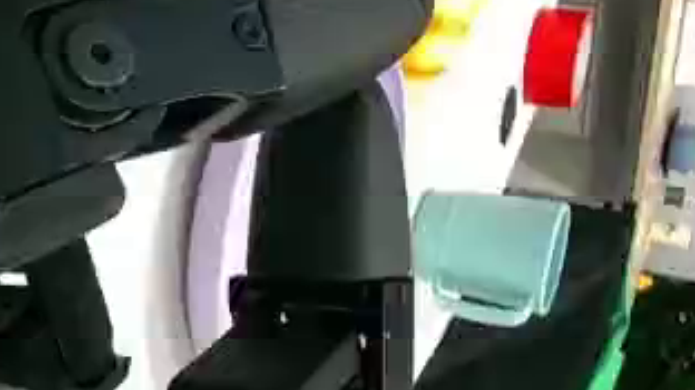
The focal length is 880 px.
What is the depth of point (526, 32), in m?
0.823
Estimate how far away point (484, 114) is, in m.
0.743
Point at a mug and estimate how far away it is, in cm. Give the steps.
Location: (495, 252)
Endpoints: (483, 323), (494, 194)
Apparent size = √((494 - 483)² + (323 - 194)²) = 129 px
Physical size ≈ 8.9 cm
Depth = focal length · physical size / apparent size = 880 · 8.9 / 129 = 60.7 cm
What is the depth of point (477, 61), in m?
0.680
